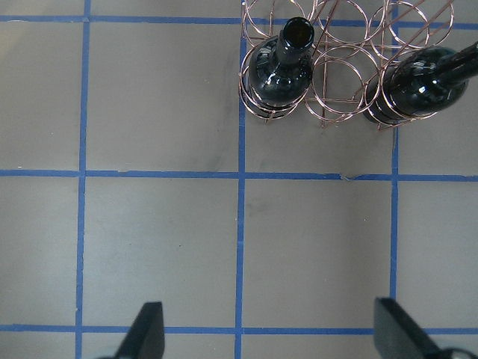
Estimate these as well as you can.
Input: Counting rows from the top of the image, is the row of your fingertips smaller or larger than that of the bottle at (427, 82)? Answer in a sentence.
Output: The row number is larger for the fingertips.
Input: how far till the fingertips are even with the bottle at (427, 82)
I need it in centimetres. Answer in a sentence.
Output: The axial distance from the jaws to the bottle at (427, 82) is 21.1 cm.
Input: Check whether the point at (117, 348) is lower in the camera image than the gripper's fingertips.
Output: Yes.
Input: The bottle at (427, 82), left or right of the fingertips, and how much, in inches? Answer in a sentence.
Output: I need to move sideways to line up with the bottle at (427, 82), and the move is 7.1 in to the right.
